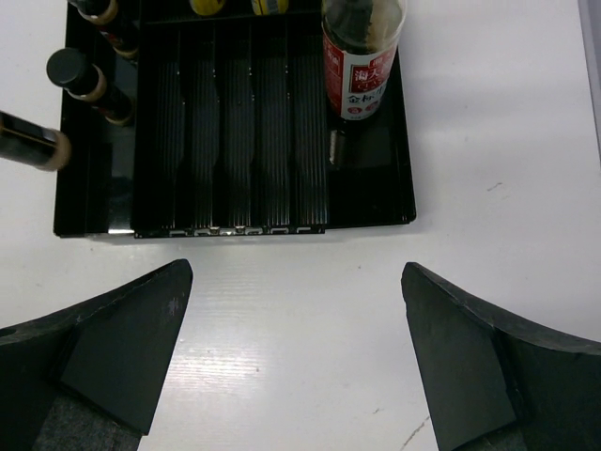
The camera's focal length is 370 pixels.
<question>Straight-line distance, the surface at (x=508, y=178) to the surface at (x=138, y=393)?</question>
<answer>About 43.5 cm, straight-line.</answer>
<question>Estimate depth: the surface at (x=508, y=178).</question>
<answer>Estimated at 42.4 cm.</answer>
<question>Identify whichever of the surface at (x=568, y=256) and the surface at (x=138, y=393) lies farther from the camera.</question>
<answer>Probably the surface at (x=568, y=256).</answer>
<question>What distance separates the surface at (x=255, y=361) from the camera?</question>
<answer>I'd estimate 41.7 cm.</answer>
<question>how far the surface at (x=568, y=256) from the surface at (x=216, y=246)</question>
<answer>I get 40.1 cm.</answer>
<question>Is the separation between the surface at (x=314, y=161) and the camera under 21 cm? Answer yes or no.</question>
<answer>No</answer>
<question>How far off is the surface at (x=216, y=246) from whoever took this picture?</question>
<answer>Estimated at 43.6 cm.</answer>
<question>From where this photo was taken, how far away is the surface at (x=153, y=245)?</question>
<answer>About 43.9 cm from the camera.</answer>
